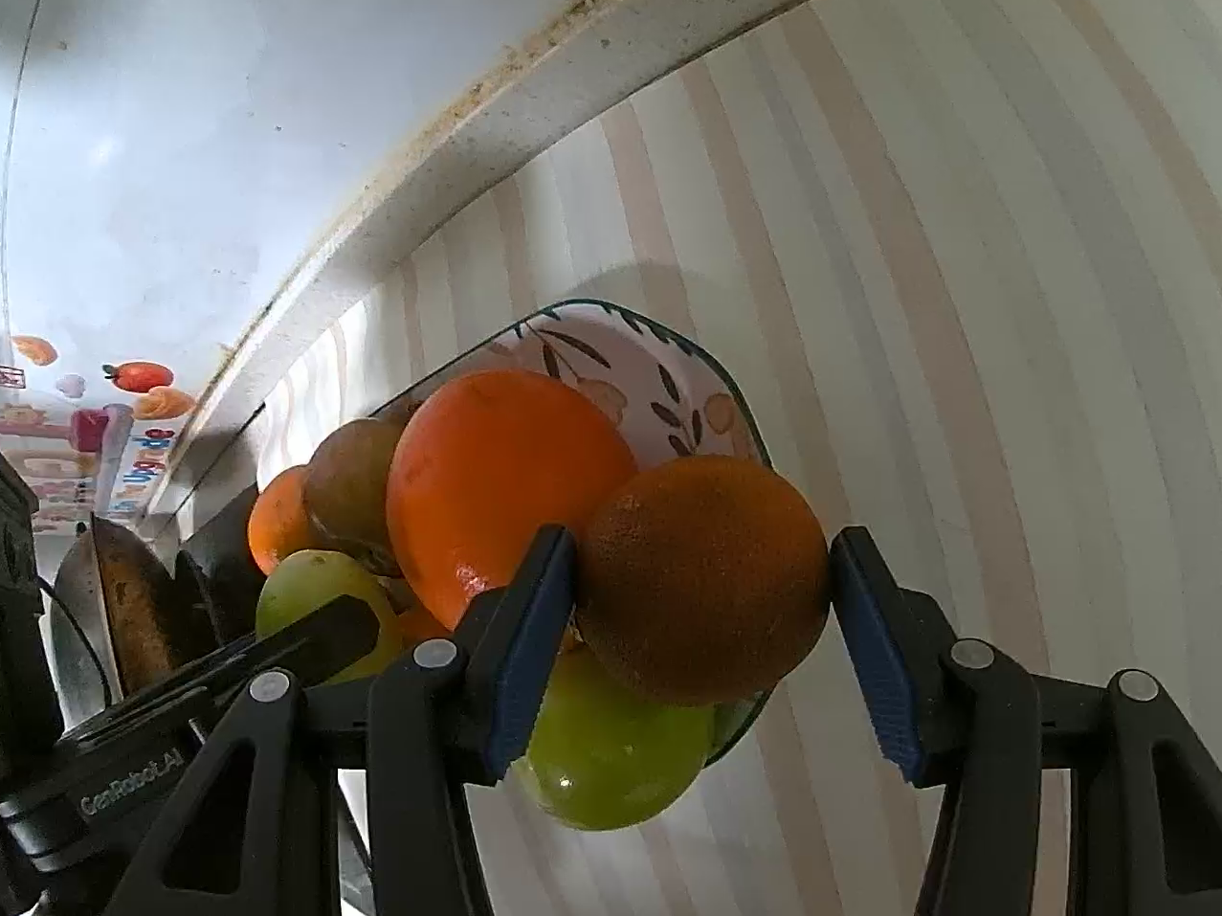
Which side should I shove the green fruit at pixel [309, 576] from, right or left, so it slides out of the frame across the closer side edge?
right

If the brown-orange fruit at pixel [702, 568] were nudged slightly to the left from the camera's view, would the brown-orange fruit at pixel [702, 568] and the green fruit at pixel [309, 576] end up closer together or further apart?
closer together

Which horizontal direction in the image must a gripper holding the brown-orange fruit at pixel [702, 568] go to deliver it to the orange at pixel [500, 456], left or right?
left

